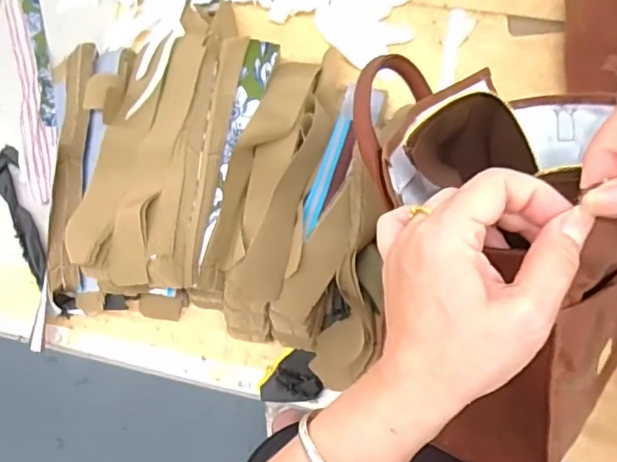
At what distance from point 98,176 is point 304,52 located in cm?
26.1

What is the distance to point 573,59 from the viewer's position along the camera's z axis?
0.59m

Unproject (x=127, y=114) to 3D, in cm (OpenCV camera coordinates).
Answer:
(-18.2, -11.6, 54.1)

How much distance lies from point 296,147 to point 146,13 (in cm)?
24.5

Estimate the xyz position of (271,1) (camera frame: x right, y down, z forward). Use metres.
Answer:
(-0.043, -0.246, 0.616)

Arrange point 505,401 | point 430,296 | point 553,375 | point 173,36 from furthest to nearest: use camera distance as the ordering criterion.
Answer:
point 173,36
point 505,401
point 553,375
point 430,296

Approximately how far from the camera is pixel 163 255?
0.49 metres

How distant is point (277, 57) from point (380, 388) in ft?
1.33

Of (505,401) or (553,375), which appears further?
(505,401)

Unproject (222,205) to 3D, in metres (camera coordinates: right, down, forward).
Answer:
(-0.083, -0.024, 0.520)

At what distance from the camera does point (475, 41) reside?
62.7 centimetres

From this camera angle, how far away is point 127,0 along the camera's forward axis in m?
0.61

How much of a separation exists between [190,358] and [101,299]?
4.13 inches

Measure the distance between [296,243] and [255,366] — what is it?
5.02 inches

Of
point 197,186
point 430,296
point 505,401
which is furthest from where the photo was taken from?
point 197,186

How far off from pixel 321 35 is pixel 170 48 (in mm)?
164

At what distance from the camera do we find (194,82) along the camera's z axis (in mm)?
550

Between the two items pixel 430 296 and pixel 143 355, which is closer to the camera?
pixel 430 296

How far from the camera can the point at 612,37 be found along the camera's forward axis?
55.5 centimetres

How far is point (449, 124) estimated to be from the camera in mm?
403

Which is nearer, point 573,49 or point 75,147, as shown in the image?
point 75,147

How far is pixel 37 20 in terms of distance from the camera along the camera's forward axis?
612 mm

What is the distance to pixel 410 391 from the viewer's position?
24.5 centimetres
